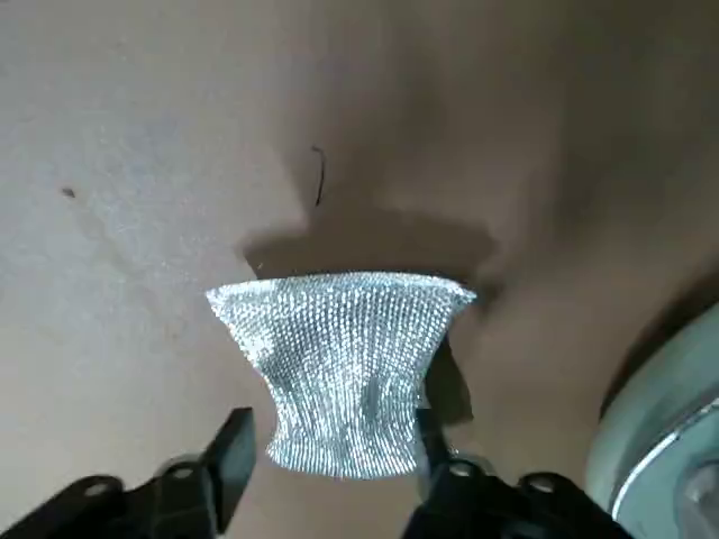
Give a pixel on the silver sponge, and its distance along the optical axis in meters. [349, 372], 0.16 m
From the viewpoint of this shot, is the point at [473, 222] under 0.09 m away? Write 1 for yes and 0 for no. 0
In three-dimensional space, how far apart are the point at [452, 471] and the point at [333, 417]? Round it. Around 0.08 m
